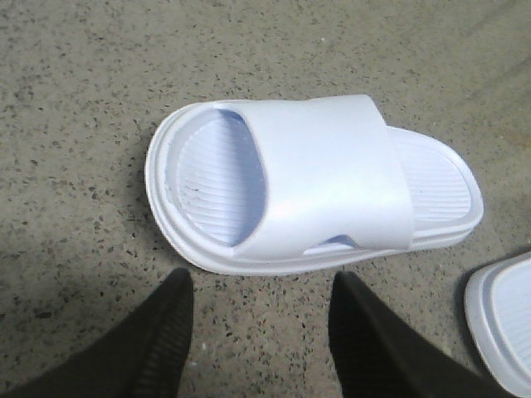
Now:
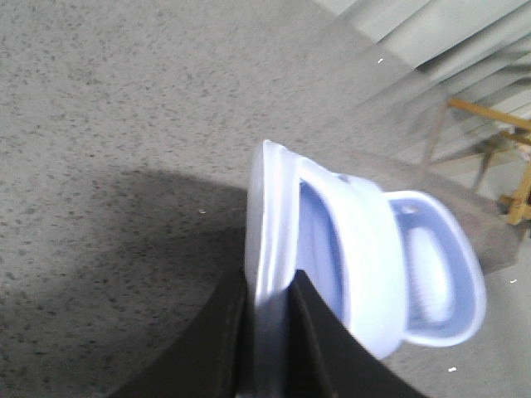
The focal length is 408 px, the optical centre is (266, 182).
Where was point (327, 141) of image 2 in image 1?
[447, 79]
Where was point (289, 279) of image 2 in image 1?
moved
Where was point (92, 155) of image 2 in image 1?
[216, 57]
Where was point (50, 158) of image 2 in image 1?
[185, 54]
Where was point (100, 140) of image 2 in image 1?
[223, 47]
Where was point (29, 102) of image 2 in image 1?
[172, 14]
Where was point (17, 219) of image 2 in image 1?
[161, 89]
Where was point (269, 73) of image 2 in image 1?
[382, 13]
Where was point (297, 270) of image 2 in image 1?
moved
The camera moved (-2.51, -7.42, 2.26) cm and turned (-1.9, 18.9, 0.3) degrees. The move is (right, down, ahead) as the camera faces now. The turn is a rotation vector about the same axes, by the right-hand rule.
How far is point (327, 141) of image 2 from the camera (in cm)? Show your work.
Match in image 1: (447, 79)
Lens distortion: small
Without the rotation = (447, 79) rotated by (1.9, -18.9, -0.3) degrees = (302, 73)
Parallax in y = 73 − 141 = -68 px
Pixels from centre = 73 − 182 = -109 px
Depth = (focal length × move down − pixels from centre × move ahead) / parallax = (408 × (-7.42) − (-109) × 2.26) / (-68) = (-3027.36 − (-246.34)) / (-68) = -2781.02 / (-68) = 40.9 cm
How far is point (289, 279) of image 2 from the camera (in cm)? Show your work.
Match in image 1: it moved, so can't triangulate
Estimated depth ≈ 10.4 cm
